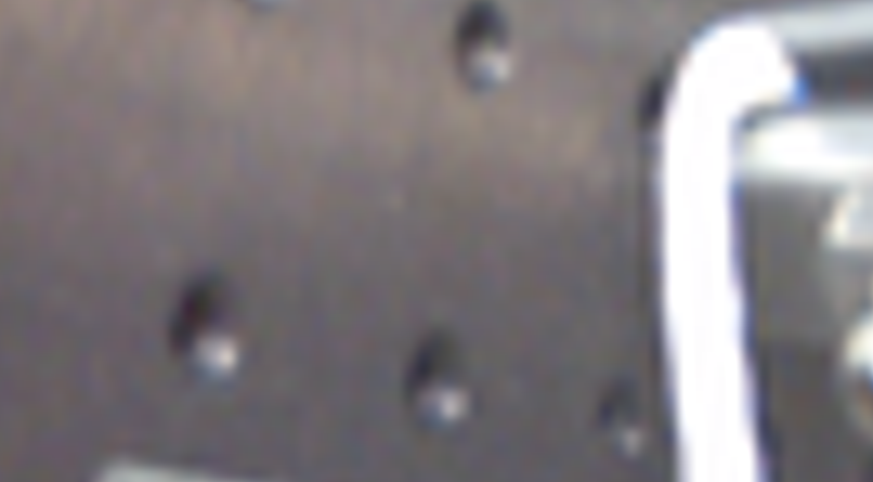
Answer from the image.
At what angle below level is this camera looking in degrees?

Approx. 54°

